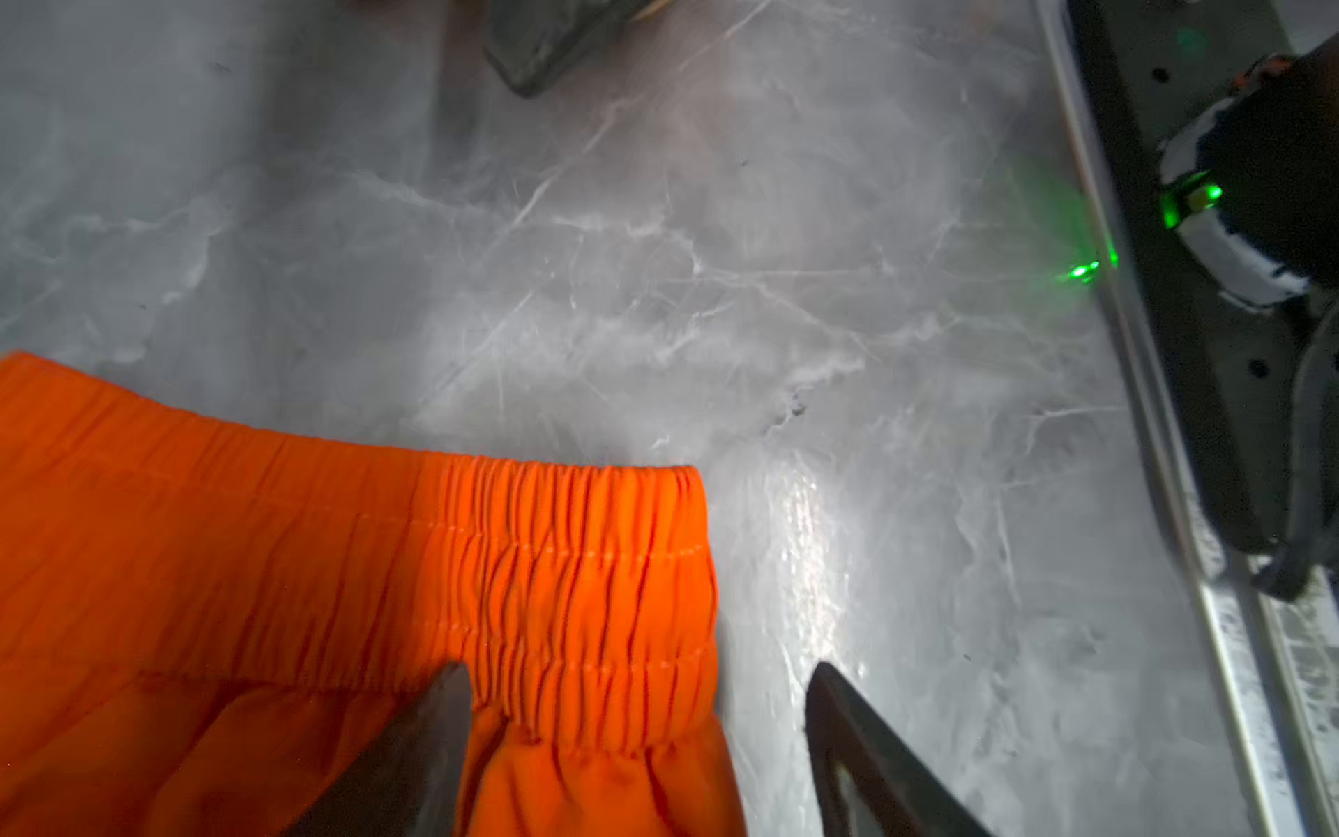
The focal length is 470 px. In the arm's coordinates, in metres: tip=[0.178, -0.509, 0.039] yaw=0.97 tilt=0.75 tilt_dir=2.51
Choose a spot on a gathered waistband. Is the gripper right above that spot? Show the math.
Gathered waistband: at (579, 566)
Going straight down, the gripper lands at: (637, 685)
Offset right in the picture ≈ -0.013 m
Offset up in the picture ≈ 0.024 m
Picture right, in the arm's axes = (cos(yaw), sin(yaw)) = (cos(0.97), sin(0.97)) = (0.565, 0.825)
Picture up, in the arm's axes = (-sin(yaw), cos(yaw)) = (-0.825, 0.565)
Move = offset right × picture right + offset up × picture up = -0.013 × (0.565, 0.825) + 0.024 × (-0.825, 0.565) = (-0.027, 0.003) m
Goal = tip + move = (0.178, -0.509) + (-0.027, 0.003) = (0.151, -0.506) m
Distance to move = √((-0.027)² + 0.003²) = 0.027 m
Lined up (within 0.02 m)? 0.027 ≥ 0.02, so no
